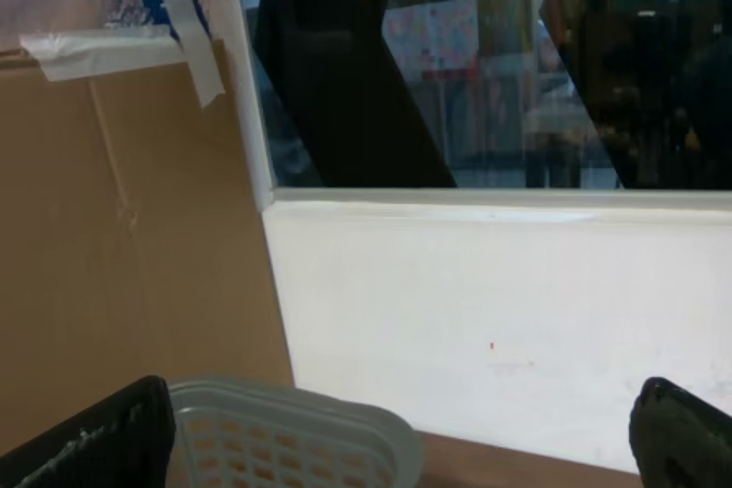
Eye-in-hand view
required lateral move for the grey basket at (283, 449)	left
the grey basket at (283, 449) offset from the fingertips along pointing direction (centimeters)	27
